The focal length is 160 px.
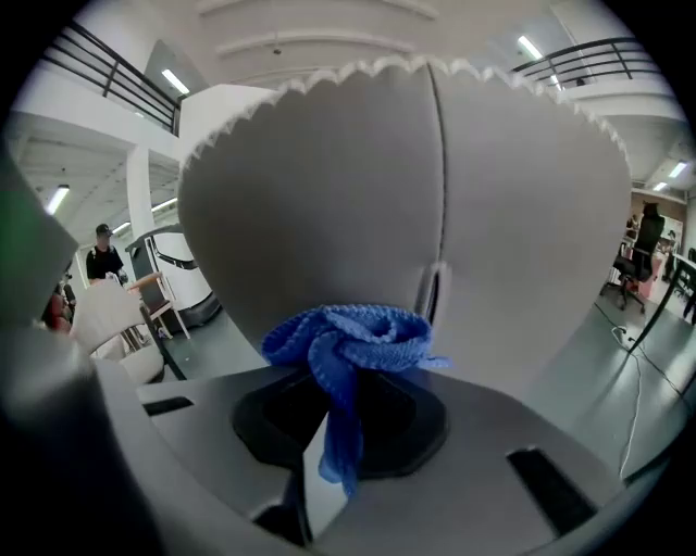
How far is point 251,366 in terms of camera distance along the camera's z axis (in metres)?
0.92

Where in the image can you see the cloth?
[348,338]
